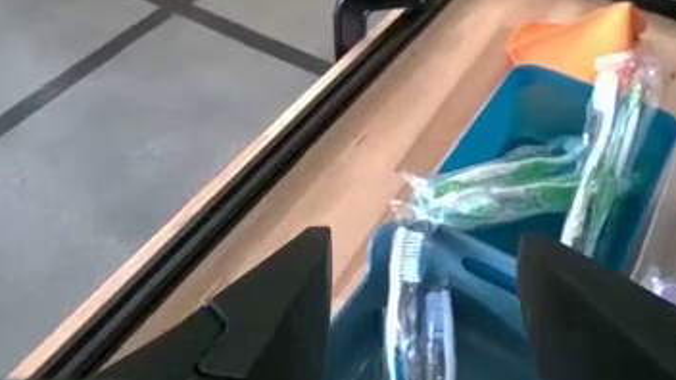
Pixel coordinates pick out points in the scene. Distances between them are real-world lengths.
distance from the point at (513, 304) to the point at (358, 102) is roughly 10 inches
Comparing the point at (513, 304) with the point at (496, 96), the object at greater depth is the point at (496, 96).
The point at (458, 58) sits 23 inches from the camera.
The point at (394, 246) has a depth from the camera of 14 inches.
